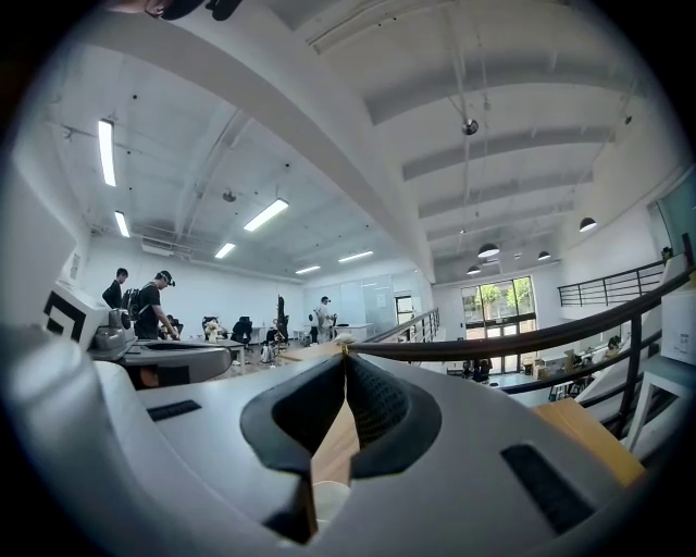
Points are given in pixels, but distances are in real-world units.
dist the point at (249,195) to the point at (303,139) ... 301.8 cm
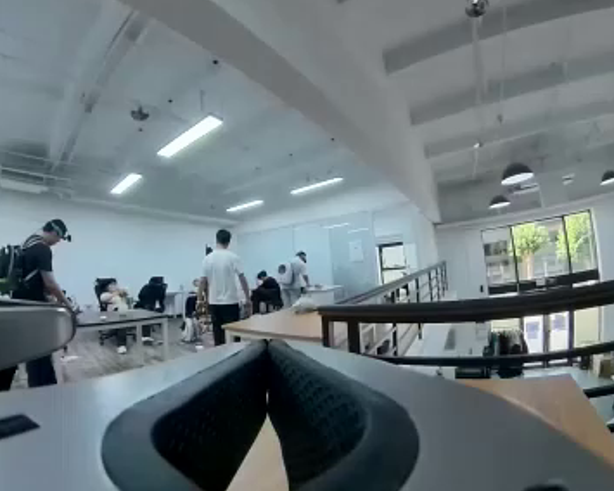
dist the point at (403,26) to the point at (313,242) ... 451.7 cm
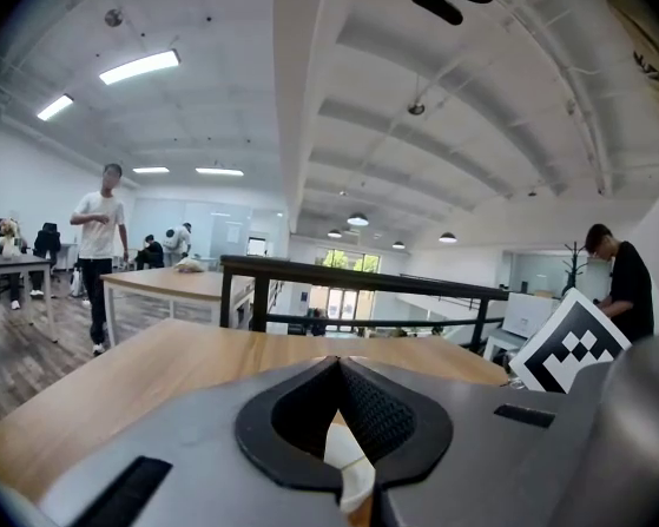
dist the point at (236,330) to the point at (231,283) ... 19.8 cm
